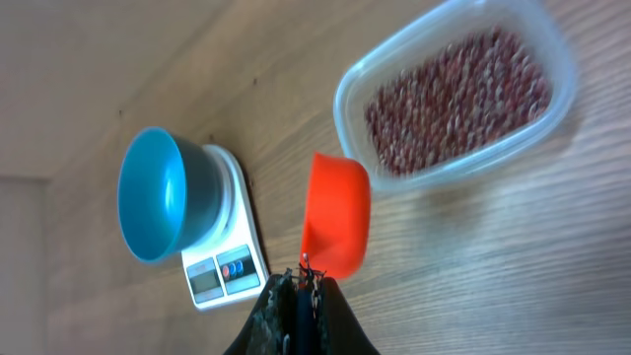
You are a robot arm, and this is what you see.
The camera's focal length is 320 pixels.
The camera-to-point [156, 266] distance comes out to 0.559 m.
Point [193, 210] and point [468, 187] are 0.282 m apart.
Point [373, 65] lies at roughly 0.267 m from the camera.
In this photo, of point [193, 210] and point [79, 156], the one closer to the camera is point [193, 210].
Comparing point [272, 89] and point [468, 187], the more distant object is point [272, 89].
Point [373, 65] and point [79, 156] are 0.837 m apart.
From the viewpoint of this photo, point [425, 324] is 0.289 m away.
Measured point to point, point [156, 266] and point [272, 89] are 0.378 m apart.
